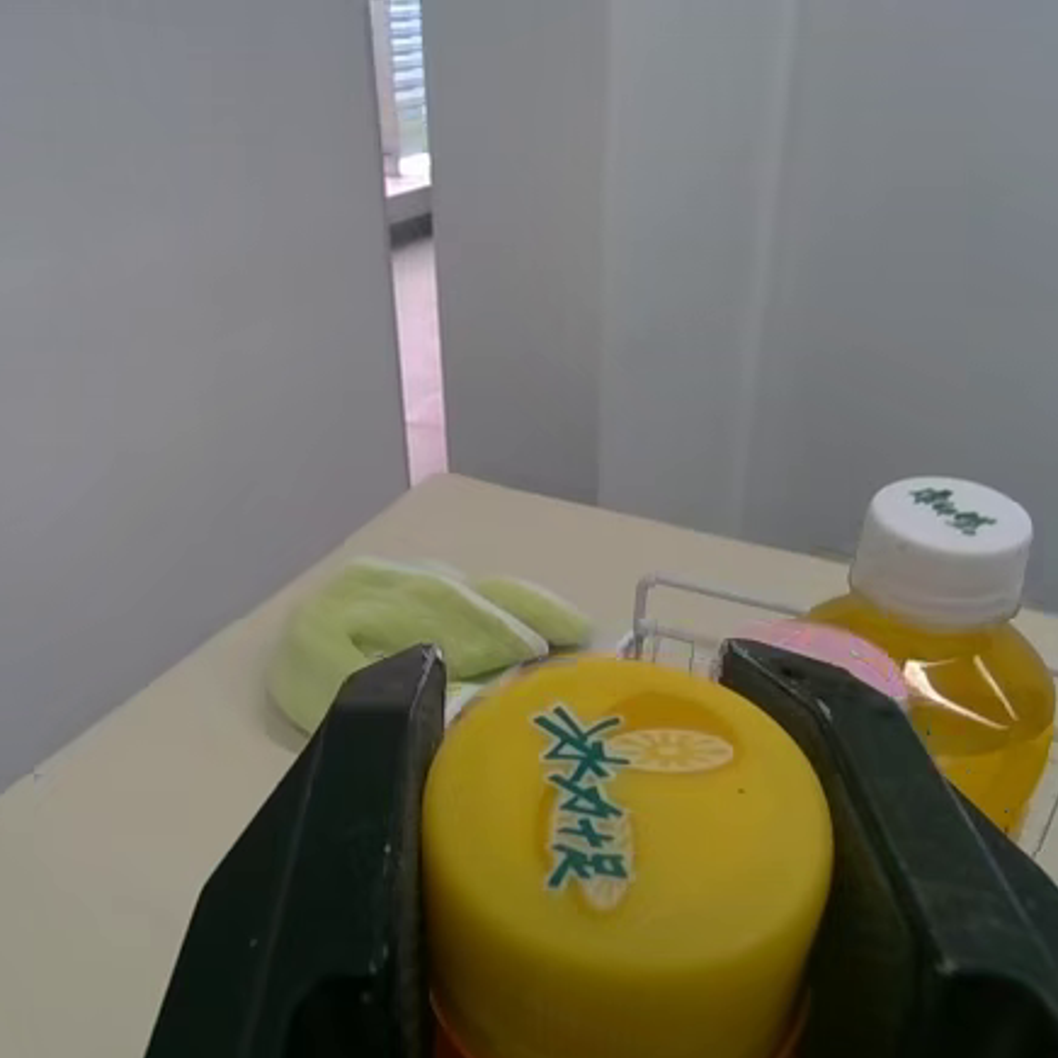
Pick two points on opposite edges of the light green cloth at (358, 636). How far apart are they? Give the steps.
Real span ≈ 14.1 cm
Opposite edges: (270, 664), (484, 597)
Span in the image = √((484 - 270)² + (664 - 597)²) = 224 px
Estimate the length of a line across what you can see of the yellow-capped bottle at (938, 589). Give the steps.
Real span ≈ 6.2 cm
Opposite edges: (869, 509), (1053, 722)
Span in the image = √((1053 - 869)² + (722 - 509)²) = 281 px
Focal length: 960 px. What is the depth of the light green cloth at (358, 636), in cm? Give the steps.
Distance = focal length · real span / span in the image = 960 · 14.1 / 224 = 60.4 cm
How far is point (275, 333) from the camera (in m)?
0.857
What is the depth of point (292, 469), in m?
0.923
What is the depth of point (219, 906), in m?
0.062
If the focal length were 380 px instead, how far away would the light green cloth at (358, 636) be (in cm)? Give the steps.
Distance = focal length · real span / span in the image = 380 · 14.1 / 224 = 23.9 cm
